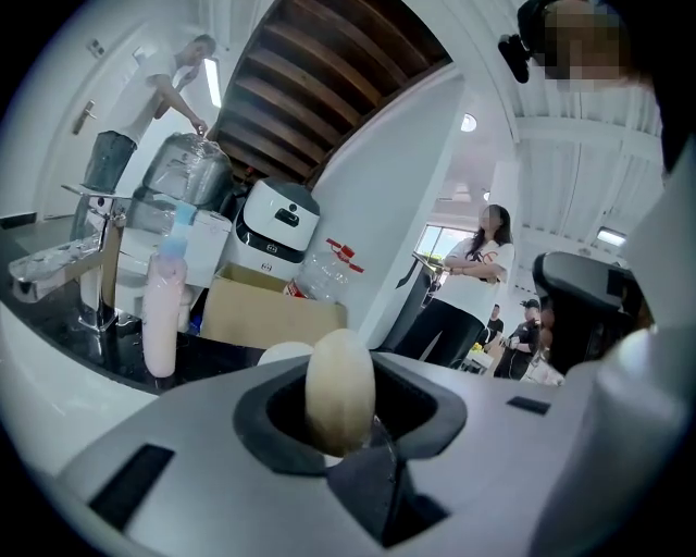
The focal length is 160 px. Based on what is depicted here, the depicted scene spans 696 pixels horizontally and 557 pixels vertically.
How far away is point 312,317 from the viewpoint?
62.4 cm

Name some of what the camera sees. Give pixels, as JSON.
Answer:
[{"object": "chrome tap", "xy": [96, 260]}, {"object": "pink bottle", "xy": [161, 314]}]

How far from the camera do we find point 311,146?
4.647 feet

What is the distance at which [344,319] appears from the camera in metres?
0.729

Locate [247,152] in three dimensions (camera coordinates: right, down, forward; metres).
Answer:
(-1.137, -1.383, 1.413)

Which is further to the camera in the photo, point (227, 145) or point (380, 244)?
point (227, 145)

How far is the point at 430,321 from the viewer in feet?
2.864

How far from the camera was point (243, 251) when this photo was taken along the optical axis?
877mm

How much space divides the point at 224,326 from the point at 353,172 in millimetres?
1384

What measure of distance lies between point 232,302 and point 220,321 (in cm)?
6.6

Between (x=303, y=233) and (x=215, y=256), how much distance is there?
23.46 inches

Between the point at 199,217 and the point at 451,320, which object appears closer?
the point at 199,217

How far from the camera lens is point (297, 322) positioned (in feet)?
1.886

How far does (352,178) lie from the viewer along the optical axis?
1.210 meters

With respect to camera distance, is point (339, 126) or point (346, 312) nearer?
point (346, 312)

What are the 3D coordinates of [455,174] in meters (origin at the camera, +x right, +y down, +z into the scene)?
(3.343, -3.179, 4.136)

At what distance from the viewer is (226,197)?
137.0 cm

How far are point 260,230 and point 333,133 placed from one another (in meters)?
1.236
